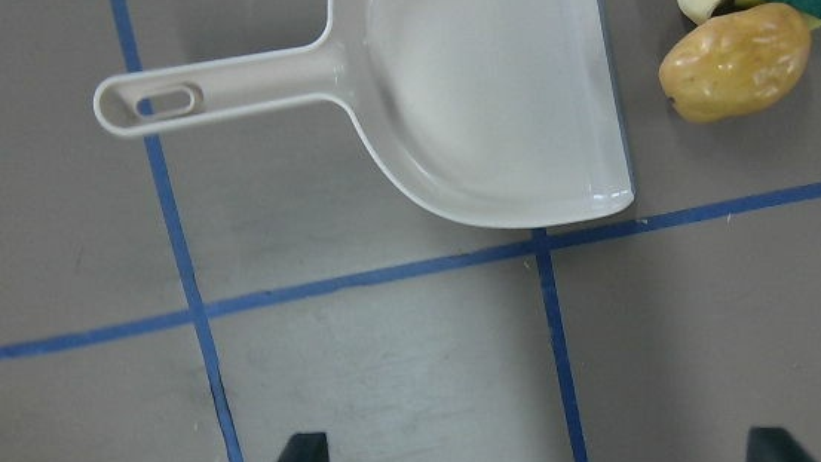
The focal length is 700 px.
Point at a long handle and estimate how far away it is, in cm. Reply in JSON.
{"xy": [167, 89], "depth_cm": 36.9}
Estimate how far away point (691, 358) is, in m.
0.481
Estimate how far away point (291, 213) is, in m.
0.461
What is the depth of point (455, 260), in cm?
46.8
